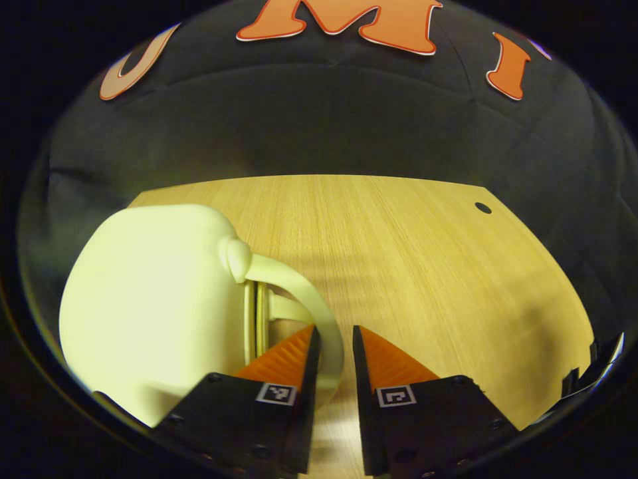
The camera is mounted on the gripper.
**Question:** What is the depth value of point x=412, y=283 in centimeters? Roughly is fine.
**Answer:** Roughly 29cm.

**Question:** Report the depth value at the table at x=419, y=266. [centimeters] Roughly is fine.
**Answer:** 32cm or so.

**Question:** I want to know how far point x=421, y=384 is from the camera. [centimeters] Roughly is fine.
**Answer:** The depth is 6cm.

